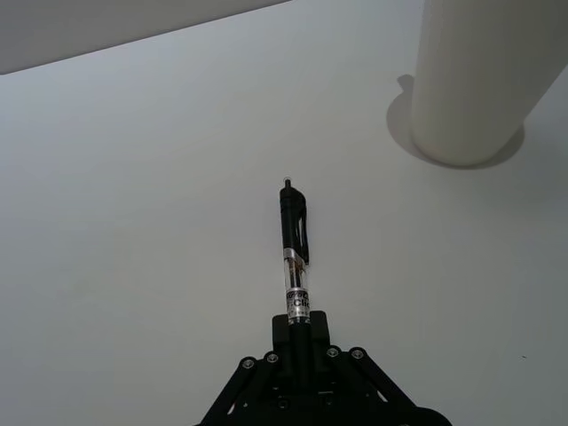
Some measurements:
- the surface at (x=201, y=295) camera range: 7.5 inches
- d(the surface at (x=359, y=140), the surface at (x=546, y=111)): 5.2 inches
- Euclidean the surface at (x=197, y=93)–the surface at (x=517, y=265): 9.7 inches
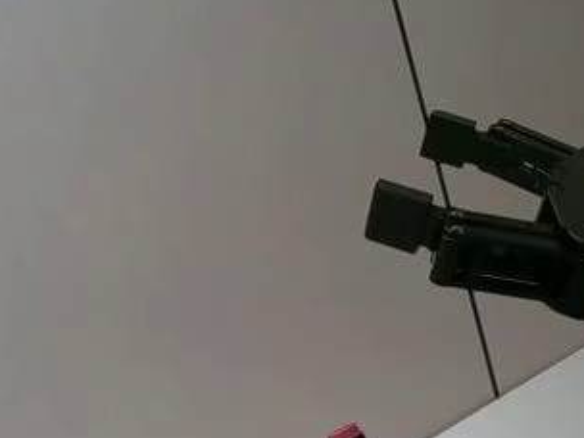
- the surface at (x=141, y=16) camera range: 18.6 inches
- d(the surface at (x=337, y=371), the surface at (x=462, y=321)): 4.5 inches
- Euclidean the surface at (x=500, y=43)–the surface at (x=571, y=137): 4.0 inches
